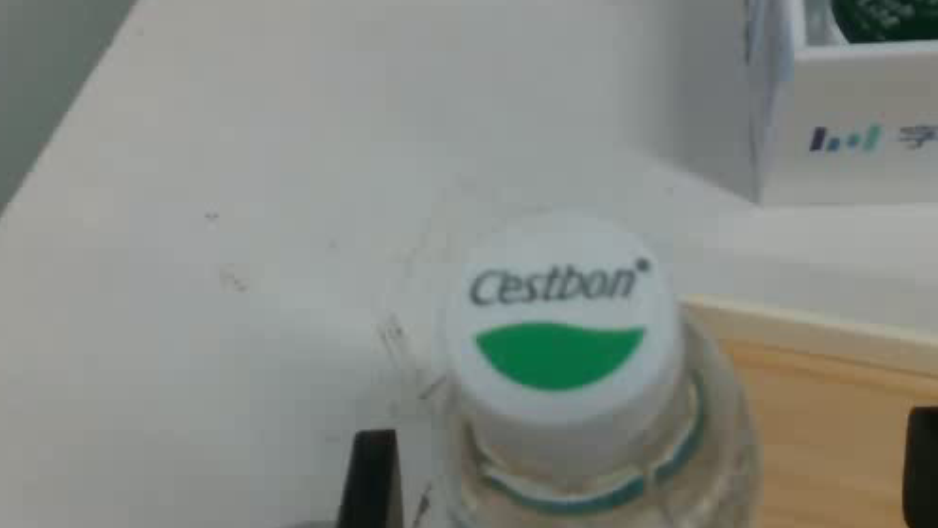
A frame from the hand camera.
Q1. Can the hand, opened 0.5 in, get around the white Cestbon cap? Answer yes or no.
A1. no

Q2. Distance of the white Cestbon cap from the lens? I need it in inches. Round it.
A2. 6

